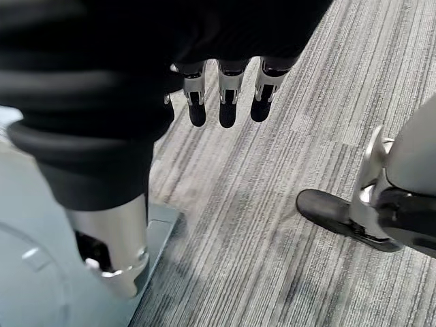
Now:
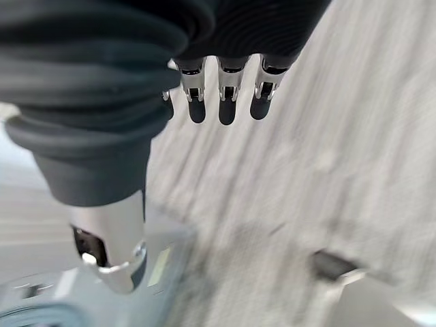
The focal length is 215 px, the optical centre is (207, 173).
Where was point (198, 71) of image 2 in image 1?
on the gripper
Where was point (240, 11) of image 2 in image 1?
on the gripper
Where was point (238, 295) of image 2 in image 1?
[215, 295]
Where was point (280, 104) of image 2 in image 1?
hidden
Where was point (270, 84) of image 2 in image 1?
on the gripper
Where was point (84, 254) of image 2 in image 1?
on the gripper
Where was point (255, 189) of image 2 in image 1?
[245, 159]
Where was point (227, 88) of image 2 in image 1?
on the gripper
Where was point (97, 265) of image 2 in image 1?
on the gripper
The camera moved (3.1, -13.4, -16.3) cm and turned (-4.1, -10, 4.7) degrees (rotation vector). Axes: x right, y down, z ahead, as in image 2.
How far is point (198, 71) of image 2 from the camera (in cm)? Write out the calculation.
In image 1: it moves with the camera, so can't triangulate
Estimated depth ≈ 13.0 cm
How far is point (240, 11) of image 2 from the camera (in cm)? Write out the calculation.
In image 1: it moves with the camera, so can't triangulate
Estimated depth ≈ 6.6 cm
